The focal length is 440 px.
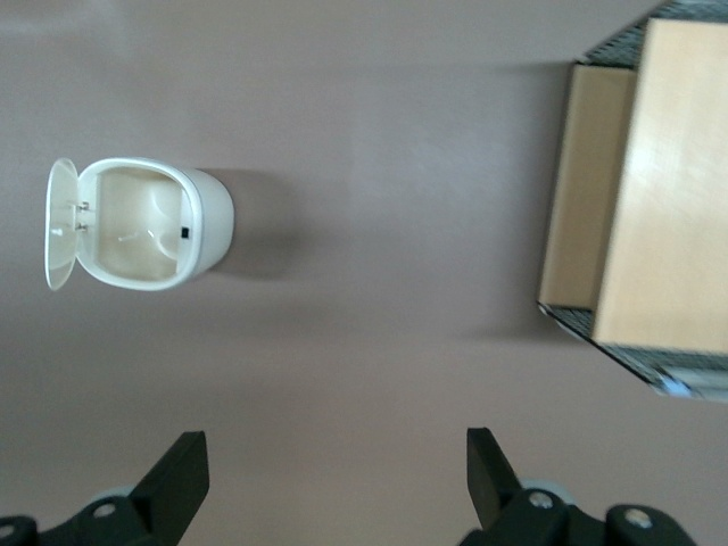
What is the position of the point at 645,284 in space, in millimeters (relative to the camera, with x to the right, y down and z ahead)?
(260, 10, 409)

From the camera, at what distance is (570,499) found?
622 millimetres

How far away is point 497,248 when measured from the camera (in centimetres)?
56.4

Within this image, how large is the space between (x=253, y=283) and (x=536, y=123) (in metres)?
0.413

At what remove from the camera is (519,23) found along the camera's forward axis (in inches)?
20.36

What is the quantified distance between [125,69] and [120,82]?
0.67 inches

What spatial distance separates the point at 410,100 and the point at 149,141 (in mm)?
332

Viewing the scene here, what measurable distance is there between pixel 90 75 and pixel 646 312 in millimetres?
685

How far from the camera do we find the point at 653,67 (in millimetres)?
375

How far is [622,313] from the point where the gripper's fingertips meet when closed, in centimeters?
36.1

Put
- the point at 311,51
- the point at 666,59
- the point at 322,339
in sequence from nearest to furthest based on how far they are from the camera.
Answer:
the point at 666,59 → the point at 311,51 → the point at 322,339

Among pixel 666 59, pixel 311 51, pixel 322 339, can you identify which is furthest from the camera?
pixel 322 339

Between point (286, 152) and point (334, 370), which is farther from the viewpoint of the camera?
point (334, 370)

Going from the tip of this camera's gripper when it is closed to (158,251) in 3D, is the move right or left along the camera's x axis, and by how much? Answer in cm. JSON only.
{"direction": "left", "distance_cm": 23.6}

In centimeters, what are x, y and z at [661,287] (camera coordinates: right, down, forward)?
(27.5, 1.3, 40.9)

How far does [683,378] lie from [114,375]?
664mm

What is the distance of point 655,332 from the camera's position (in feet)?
1.364

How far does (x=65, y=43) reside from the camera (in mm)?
534

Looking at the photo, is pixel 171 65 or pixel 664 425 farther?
pixel 664 425

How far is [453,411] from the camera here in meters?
0.604

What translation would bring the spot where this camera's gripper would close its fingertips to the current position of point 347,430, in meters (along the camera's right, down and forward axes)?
(-0.021, 0.166, 0.458)

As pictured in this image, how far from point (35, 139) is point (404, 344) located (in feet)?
1.786

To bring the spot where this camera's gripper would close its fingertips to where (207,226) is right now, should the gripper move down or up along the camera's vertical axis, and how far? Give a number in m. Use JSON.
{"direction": "up", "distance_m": 0.102}

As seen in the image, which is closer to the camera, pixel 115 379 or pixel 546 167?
pixel 546 167

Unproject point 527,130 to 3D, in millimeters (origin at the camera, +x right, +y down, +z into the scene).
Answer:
(195, -177, 538)

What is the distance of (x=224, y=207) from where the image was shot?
20.46 inches

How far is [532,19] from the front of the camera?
20.32 inches
